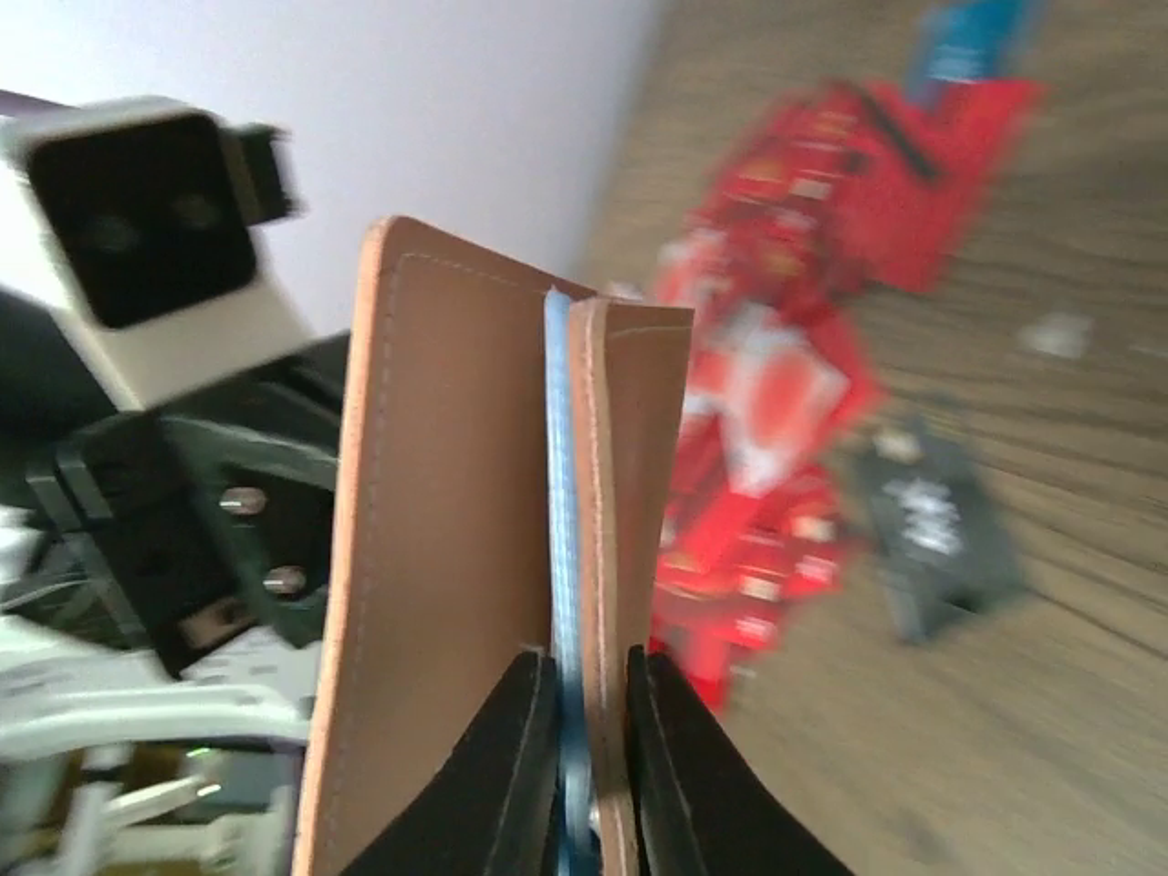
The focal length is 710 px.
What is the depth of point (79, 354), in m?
0.214
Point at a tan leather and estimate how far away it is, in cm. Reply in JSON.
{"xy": [440, 594], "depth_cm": 10.6}
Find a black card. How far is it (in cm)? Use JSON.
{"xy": [951, 564], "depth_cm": 24.6}
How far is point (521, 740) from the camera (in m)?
0.069
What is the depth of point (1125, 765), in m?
0.187
